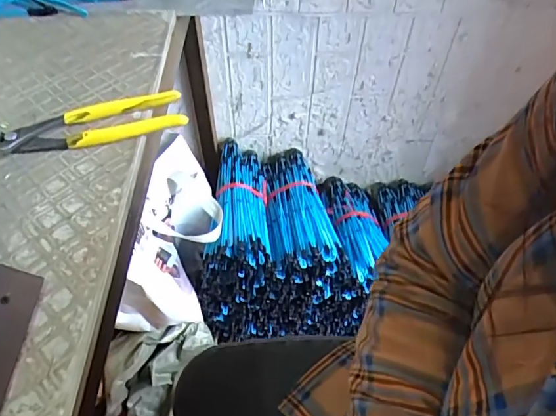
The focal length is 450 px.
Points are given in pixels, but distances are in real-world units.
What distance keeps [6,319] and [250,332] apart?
0.691m

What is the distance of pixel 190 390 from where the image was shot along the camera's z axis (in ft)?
1.590

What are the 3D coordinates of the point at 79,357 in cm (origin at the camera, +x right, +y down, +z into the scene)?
(-12.7, 9.6, 28.8)

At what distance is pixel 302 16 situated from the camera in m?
0.734

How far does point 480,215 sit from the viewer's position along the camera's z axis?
0.272 meters

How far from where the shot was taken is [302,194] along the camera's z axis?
87.4 centimetres

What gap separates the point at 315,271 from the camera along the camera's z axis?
0.798 metres

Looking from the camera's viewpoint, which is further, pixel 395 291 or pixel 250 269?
pixel 250 269

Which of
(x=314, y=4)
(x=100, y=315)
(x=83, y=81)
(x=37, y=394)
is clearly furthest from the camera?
(x=314, y=4)

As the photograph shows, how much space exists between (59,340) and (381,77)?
0.707 meters

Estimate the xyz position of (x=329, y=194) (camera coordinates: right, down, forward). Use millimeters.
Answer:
(119, -31, 1061)

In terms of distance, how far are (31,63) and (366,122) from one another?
0.626m

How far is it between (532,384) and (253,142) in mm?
817

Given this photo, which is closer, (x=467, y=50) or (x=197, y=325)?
(x=467, y=50)

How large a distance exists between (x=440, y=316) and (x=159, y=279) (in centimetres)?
58.2

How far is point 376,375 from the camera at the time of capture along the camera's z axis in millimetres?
300

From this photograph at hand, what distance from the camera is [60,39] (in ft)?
1.713

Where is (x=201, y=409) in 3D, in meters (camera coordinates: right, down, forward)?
(-0.080, 0.211, 0.474)

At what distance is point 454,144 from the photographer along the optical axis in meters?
0.938

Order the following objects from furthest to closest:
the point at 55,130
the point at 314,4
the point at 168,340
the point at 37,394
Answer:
the point at 168,340 > the point at 314,4 > the point at 55,130 > the point at 37,394

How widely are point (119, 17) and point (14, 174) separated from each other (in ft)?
0.819

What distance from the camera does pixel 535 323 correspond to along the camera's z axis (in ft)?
0.645
